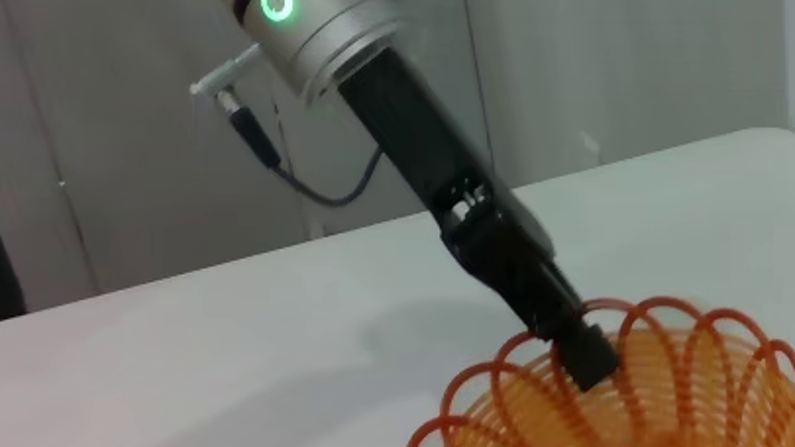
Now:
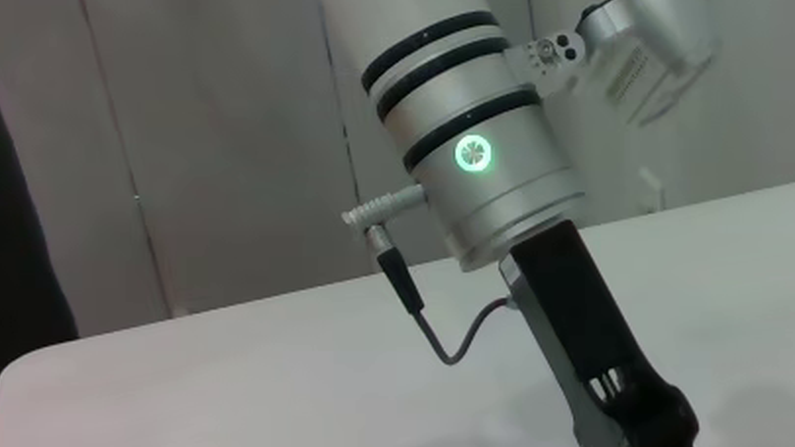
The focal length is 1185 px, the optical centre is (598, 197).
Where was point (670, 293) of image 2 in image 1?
[603, 249]
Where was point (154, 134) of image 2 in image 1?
[75, 116]
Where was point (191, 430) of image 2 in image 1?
[109, 410]
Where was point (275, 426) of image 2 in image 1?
[198, 402]
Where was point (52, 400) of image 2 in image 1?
out of view
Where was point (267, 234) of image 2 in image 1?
[200, 214]
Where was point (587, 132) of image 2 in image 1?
[523, 98]
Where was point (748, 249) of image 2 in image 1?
[682, 203]
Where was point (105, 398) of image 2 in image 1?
[18, 383]
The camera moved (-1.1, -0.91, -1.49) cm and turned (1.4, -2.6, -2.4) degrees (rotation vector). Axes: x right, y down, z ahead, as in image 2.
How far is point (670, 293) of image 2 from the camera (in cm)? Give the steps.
Same point in image 1: (603, 249)
Lens distortion: small
Without the rotation = (603, 249) rotated by (-1.4, 2.6, 2.4) degrees = (654, 279)
Disparity in x = 654 − 670 = -16 px
Pixels from centre = 654 − 598 = 56 px
Depth = (focal length × move right − pixels from centre × move ahead) ÷ disparity = (1185 × (-1.1) − 56 × (-1.49)) ÷ (-16) = (-1303.5 − (-83.44)) ÷ (-16) = -1220.06 ÷ (-16) = 76.3 cm
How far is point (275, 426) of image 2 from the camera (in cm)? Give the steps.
Same point in image 1: (198, 402)
Lens distortion: small
Without the rotation = (198, 402) rotated by (-1.4, 2.6, 2.4) degrees = (247, 413)
Disparity in x = 247 − 275 = -28 px
Pixels from centre = 247 − 598 = -351 px
Depth = (focal length × move right − pixels from centre × move ahead) ÷ disparity = (1185 × (-1.1) − (-351) × (-1.49)) ÷ (-28) = (-1303.5 − 522.99) ÷ (-28) = -1826.49 ÷ (-28) = 65.2 cm
